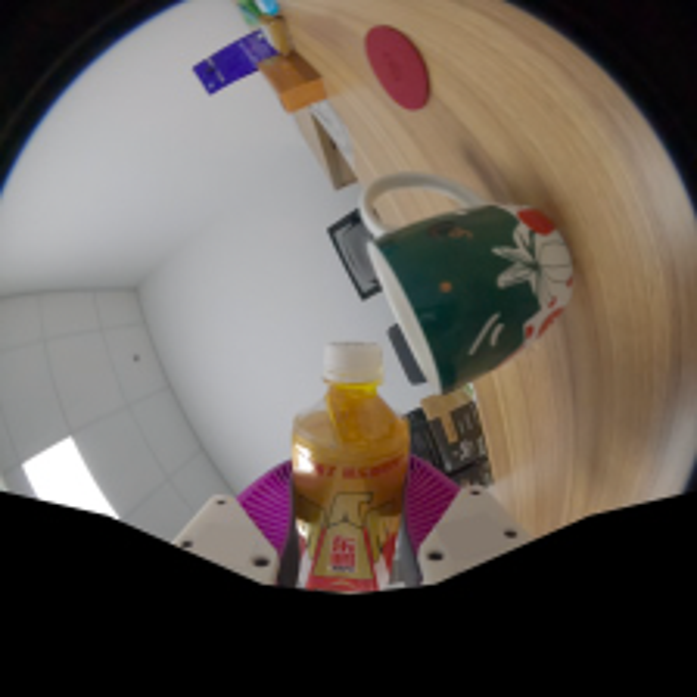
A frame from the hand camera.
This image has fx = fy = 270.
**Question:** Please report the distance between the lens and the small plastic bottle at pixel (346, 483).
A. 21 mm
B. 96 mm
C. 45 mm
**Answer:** B.

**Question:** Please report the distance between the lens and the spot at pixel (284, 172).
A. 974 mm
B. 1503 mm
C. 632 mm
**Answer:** B.

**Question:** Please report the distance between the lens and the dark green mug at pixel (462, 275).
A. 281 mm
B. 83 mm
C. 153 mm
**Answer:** B.

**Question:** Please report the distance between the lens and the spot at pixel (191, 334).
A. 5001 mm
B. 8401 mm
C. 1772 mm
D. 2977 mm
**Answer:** C.

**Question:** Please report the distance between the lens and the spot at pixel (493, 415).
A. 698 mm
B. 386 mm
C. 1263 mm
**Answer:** B.

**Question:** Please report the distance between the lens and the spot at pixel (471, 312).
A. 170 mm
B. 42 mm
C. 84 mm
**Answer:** C.

